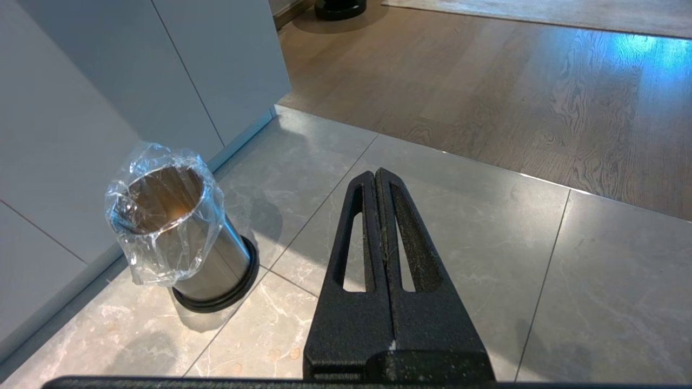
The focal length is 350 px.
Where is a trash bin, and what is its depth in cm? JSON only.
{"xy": [188, 253], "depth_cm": 64.8}
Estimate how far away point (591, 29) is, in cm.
140.2
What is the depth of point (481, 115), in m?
1.149
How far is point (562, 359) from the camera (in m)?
0.657
